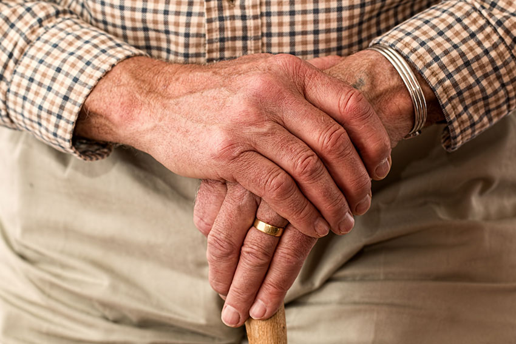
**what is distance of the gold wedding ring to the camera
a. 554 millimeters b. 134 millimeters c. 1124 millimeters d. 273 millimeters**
a

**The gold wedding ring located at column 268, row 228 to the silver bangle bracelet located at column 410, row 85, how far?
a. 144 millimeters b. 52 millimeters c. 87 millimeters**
a

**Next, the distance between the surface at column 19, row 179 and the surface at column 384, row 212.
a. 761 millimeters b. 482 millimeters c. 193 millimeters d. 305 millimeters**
d

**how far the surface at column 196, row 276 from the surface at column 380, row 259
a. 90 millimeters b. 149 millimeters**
b

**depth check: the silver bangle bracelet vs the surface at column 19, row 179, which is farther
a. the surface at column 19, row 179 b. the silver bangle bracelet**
a

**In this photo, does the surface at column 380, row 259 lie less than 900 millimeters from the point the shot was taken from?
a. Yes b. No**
a

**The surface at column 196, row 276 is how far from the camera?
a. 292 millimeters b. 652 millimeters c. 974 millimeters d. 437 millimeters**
b

